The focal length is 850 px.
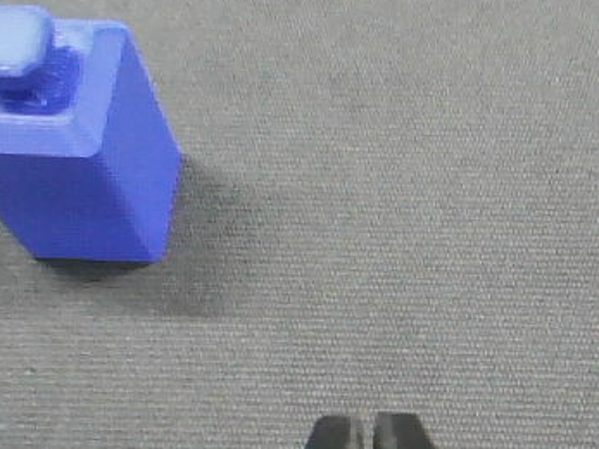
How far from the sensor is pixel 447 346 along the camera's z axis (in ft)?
0.874

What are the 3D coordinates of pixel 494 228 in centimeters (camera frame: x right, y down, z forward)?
(6.6, 0.1, 28.4)

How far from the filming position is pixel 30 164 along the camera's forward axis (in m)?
0.236

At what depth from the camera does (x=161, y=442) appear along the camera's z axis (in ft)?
0.856

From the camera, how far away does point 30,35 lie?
22.4cm

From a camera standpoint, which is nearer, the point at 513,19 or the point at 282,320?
the point at 282,320

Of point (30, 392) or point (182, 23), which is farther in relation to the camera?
point (182, 23)

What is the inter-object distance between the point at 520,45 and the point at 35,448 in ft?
0.714

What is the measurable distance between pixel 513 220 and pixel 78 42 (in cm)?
14.7

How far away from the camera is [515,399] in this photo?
0.257 m

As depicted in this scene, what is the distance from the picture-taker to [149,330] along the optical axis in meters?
0.278

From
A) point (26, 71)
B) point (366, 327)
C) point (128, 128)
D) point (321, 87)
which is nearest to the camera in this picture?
point (26, 71)

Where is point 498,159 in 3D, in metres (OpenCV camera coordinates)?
(0.069, -0.023, 0.296)

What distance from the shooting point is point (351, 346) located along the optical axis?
0.883 ft

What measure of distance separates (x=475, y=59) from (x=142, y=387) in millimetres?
167

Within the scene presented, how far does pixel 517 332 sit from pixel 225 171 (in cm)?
11.5

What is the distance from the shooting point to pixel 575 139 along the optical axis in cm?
29.7

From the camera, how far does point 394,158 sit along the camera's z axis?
0.983ft

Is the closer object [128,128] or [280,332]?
[128,128]

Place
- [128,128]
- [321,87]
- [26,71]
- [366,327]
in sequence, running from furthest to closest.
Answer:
[321,87]
[366,327]
[128,128]
[26,71]

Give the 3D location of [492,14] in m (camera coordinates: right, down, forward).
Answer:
(0.074, -0.080, 0.326)

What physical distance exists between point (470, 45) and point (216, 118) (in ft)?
0.322
